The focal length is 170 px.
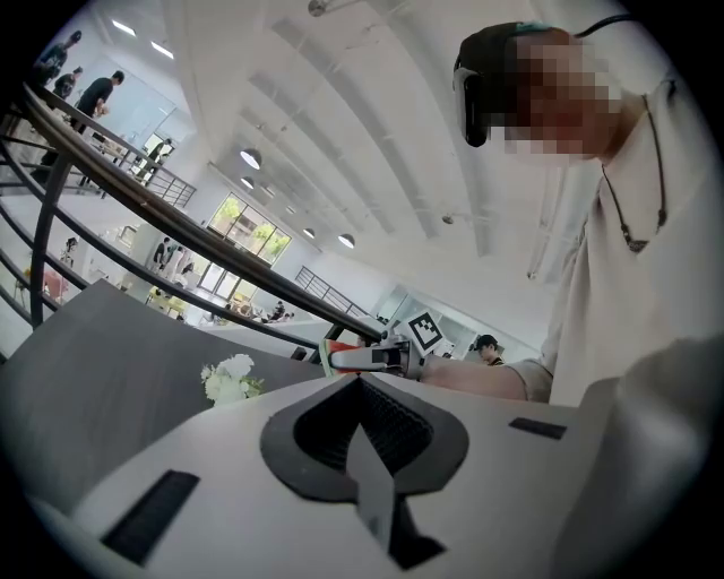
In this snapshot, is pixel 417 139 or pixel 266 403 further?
pixel 417 139

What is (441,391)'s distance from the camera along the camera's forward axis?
0.254 ft

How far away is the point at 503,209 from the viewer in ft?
6.284

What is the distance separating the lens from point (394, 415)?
7.1 cm

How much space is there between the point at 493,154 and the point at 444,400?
2583 millimetres

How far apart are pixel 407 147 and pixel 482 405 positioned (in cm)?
287.6

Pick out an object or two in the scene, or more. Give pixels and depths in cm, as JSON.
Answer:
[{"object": "watermelon", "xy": [336, 346], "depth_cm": 25.0}]

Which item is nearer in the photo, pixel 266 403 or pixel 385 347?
pixel 266 403

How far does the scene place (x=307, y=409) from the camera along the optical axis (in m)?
0.062

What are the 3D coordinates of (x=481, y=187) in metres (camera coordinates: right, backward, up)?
(1.648, -1.874, 1.417)

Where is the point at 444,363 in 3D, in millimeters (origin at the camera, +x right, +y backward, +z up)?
(139, -261, -126)

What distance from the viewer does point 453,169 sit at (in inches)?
74.88

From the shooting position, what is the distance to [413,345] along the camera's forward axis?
0.824ft

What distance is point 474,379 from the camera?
0.253 m

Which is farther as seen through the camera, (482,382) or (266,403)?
(482,382)

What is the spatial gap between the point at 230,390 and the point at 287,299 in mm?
411

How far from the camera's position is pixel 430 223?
3125 mm

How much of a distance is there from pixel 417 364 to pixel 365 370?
3.13 inches
